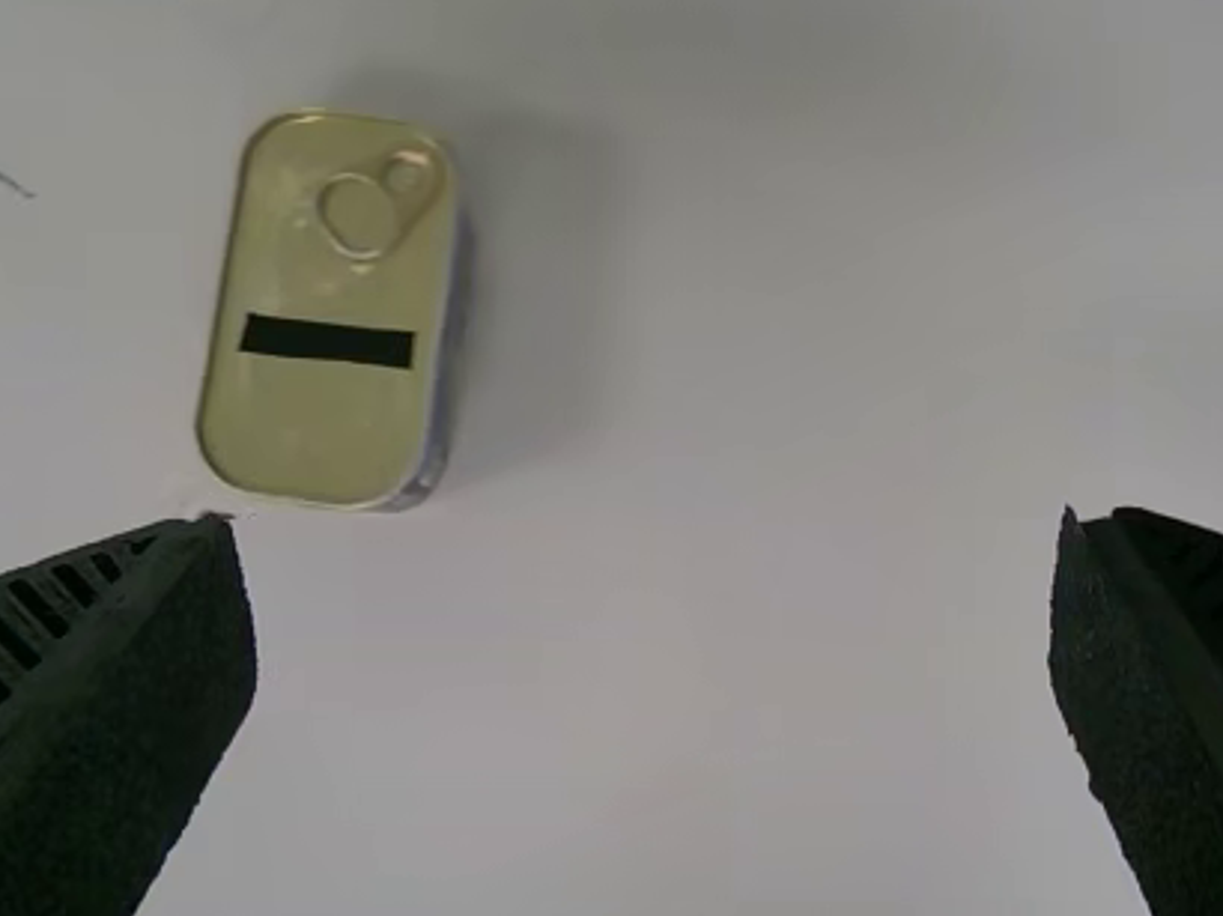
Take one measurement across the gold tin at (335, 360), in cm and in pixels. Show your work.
Actual size ≈ 10.3 cm
Endpoints: (310, 503), (378, 121)
Apparent size = √((378 − 310)² + (503 − 121)²) = 388 px
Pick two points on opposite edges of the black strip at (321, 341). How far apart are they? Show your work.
Actual size ≈ 4.2 cm
Endpoints: (246, 333), (412, 352)
Apparent size = √((412 − 246)² + (352 − 333)²) = 167 px
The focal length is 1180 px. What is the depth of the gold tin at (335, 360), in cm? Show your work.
Depth = focal length × actual size / apparent size = 1180 × 10.3 / 388 = 31.3 cm
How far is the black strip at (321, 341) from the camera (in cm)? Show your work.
Depth = focal length × actual size / apparent size = 1180 × 4.2 / 167 = 29.7 cm
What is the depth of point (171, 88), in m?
0.346
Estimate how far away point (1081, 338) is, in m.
0.367
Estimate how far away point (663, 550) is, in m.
0.345
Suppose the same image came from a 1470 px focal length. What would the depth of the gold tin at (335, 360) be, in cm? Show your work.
Depth = focal length × actual size / apparent size = 1470 × 10.3 / 388 = 39.0 cm
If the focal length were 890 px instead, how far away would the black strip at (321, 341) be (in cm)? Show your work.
Depth = focal length × actual size / apparent size = 890 × 4.2 / 167 = 22.4 cm
